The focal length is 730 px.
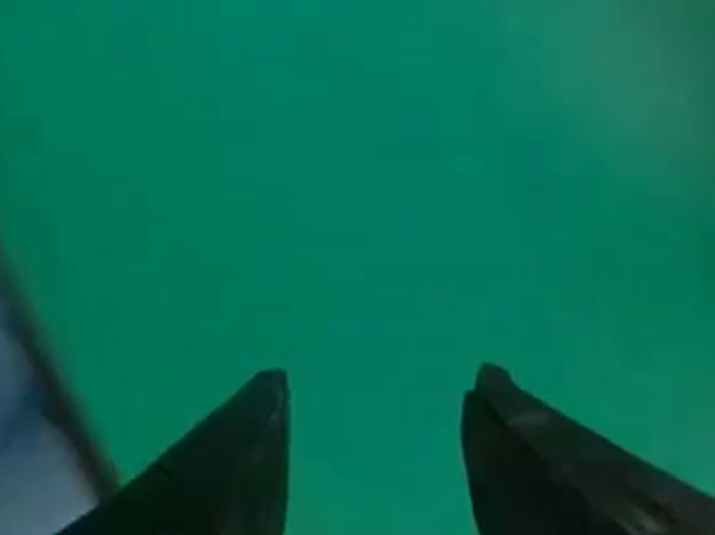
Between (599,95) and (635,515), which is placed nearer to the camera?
(635,515)

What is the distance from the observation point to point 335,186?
0.254 metres

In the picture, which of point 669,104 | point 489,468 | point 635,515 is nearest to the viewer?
point 635,515

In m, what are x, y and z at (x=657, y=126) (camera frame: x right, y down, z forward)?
(0.080, -0.037, 0.199)

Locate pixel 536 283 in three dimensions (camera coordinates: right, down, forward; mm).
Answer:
(54, 5, 222)

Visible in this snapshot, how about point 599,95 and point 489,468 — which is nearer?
point 489,468

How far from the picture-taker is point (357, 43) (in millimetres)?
243

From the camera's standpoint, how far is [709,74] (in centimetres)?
19.1

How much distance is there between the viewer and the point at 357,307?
255mm

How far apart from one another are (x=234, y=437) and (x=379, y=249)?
172 mm

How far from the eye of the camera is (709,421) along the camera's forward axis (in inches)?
7.95

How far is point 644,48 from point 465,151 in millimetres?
57

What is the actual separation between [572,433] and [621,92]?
144 millimetres

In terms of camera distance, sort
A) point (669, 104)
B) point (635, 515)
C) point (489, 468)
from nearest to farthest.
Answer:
point (635, 515) → point (489, 468) → point (669, 104)

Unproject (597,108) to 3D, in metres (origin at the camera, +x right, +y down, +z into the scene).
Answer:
(0.066, -0.044, 0.207)

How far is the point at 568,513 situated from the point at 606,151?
0.508 feet

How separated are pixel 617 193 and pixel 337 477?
0.141 meters

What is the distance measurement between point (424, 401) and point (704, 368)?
0.087m

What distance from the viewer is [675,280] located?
7.96 inches

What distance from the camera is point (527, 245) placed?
0.222 meters

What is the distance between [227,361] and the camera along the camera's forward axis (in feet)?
0.925

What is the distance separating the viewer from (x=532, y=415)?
0.089 meters
